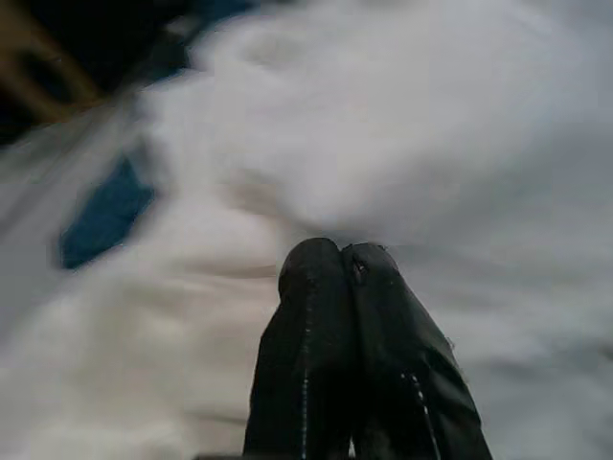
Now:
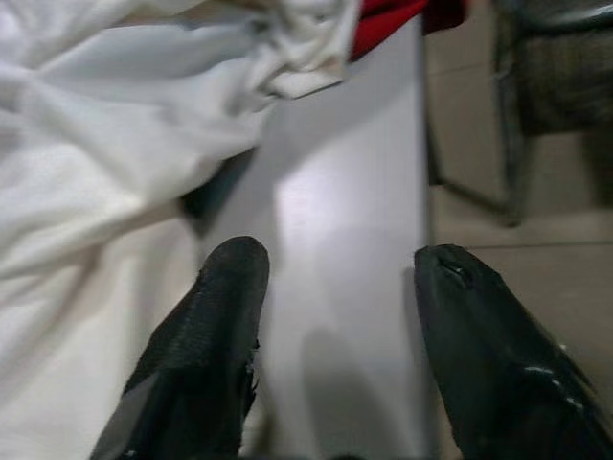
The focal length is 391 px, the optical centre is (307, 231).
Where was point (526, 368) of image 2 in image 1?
on the gripper
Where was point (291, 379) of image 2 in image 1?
out of view
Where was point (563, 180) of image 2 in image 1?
out of view
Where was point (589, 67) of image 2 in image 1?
out of view
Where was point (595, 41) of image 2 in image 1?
out of view
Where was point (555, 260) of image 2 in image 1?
out of view
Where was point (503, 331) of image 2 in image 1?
on the gripper
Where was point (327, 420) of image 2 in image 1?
out of view
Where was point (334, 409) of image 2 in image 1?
out of view
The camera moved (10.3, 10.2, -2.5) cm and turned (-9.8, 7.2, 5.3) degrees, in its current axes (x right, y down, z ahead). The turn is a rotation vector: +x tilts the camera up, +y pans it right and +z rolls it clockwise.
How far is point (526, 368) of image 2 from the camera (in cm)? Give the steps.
Same point in image 1: it moves with the camera, so can't triangulate
Depth ≈ 6.0 cm
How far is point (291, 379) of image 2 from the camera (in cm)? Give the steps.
Same point in image 1: out of view, so can't triangulate
Depth ≈ 13.1 cm
